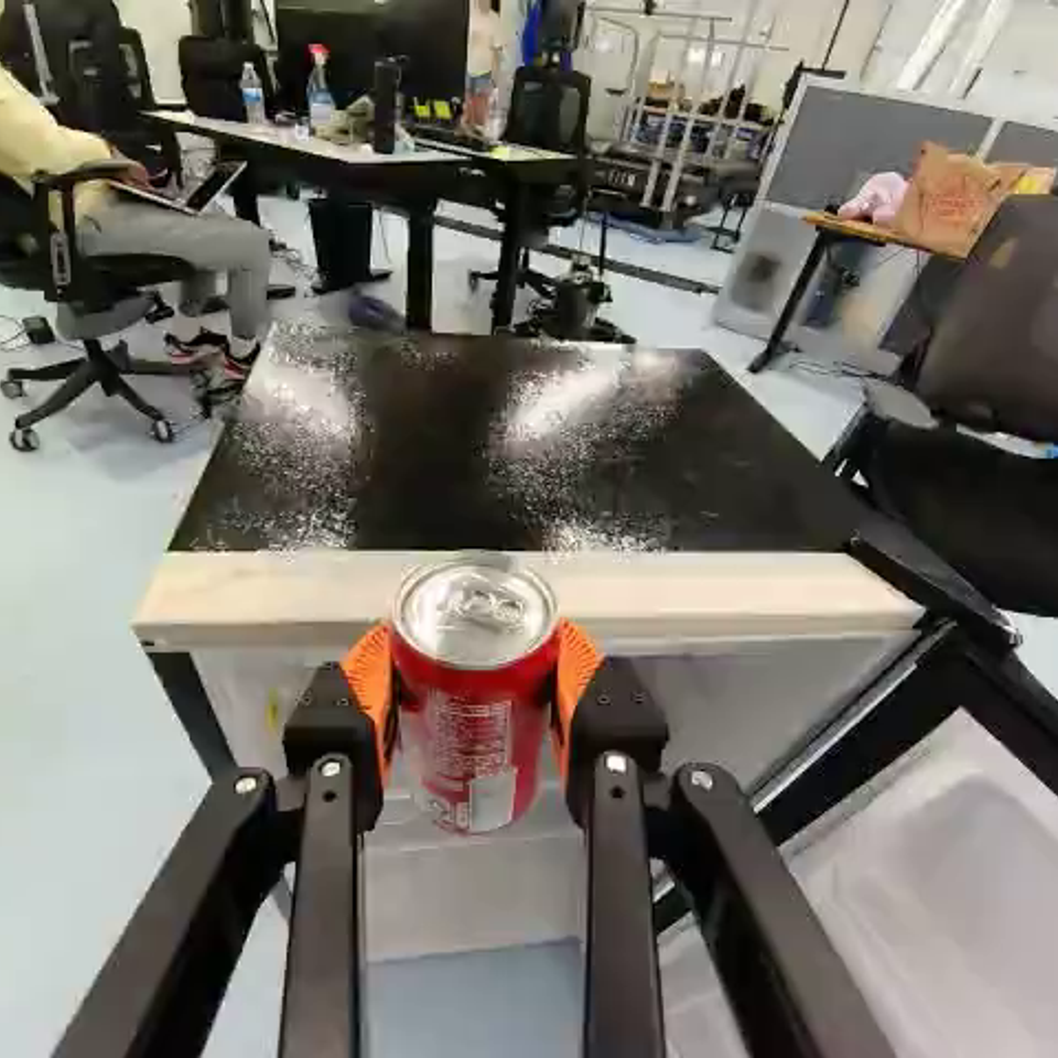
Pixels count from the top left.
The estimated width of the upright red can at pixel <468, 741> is 5 centimetres.
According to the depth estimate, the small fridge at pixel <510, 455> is 38 centimetres from the camera.
